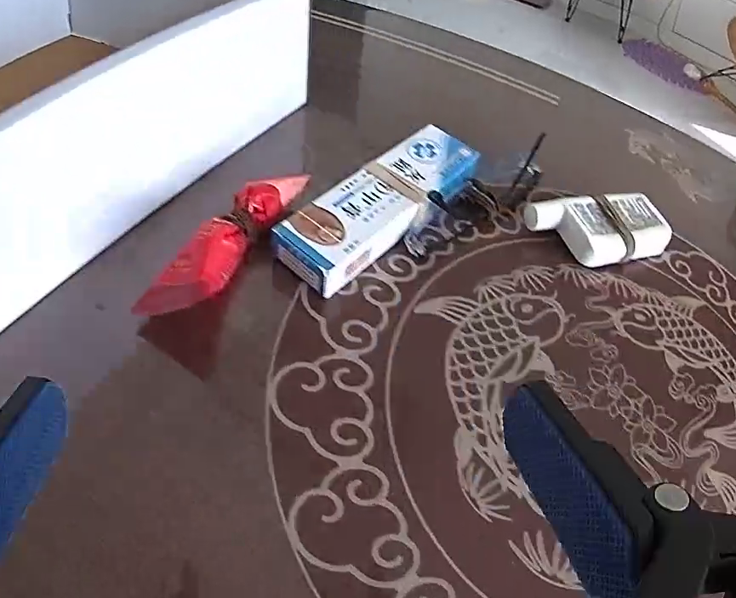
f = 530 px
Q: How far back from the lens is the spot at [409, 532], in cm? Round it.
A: Roughly 19 cm.
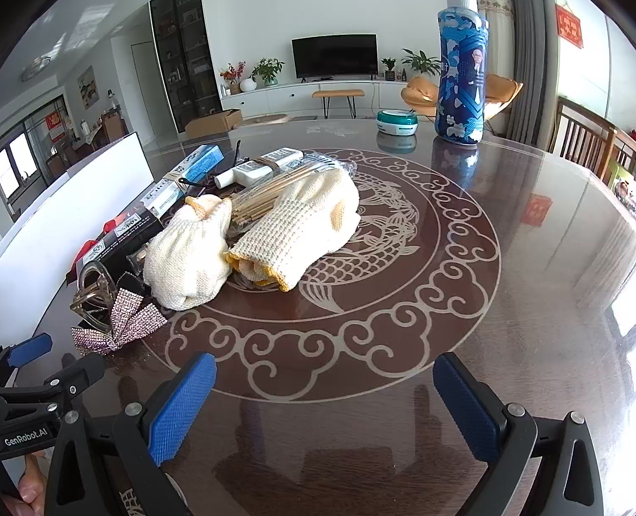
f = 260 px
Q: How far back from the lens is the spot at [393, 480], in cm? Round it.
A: Roughly 8 cm.
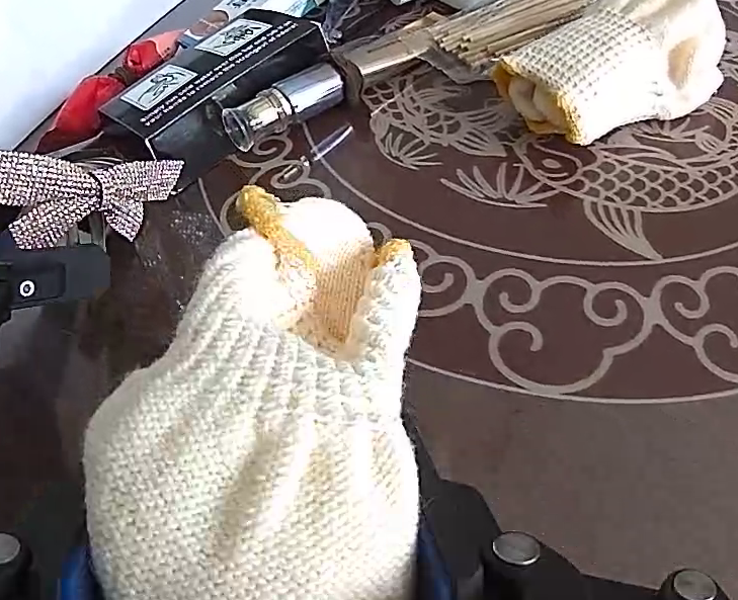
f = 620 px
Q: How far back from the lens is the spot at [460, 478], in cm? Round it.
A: Roughly 17 cm.
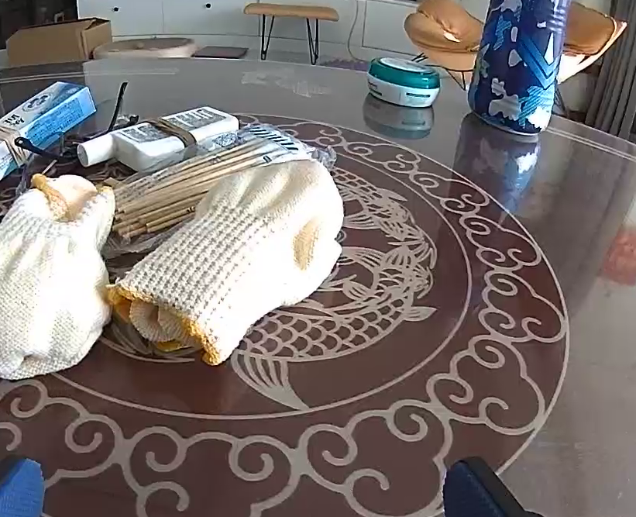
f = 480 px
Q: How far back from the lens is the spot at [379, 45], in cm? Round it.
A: Roughly 258 cm.
